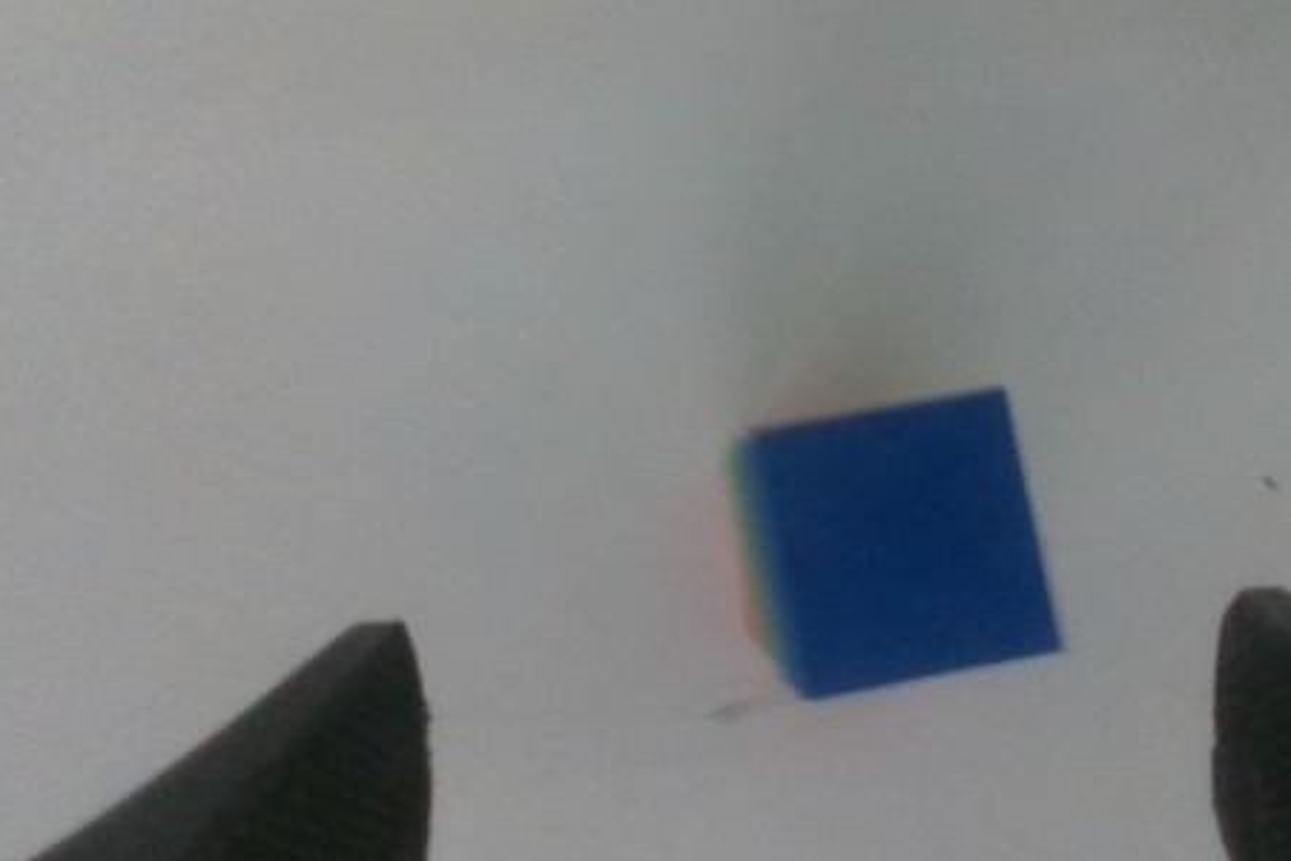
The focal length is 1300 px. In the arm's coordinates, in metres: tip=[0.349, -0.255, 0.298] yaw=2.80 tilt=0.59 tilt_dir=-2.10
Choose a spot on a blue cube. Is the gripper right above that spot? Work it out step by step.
Blue cube: at (899, 586)
Where the gripper would land: (719, 660)
Error right in the image: about 0.033 m
Error up in the image: about 0.014 m
Image right, in the arm's axes = (cos(yaw), sin(yaw)) = (cos(2.80), sin(2.80)) = (-0.942, 0.335)
Image up, in the arm's axes = (-sin(yaw), cos(yaw)) = (-0.335, -0.942)
Move = error right * image right + error up * image up = 0.033 * (-0.942, 0.335) + 0.014 * (-0.335, -0.942) = (-0.036, -0.002) m
Goal = tip + move = (0.349, -0.255) + (-0.036, -0.002) = (0.313, -0.257) m
Length of the move = sqrt((-0.036)^2 + (-0.002)^2) = 0.036 m
Lined up (within 0.02 m)? 0.036 >= 0.02, so no
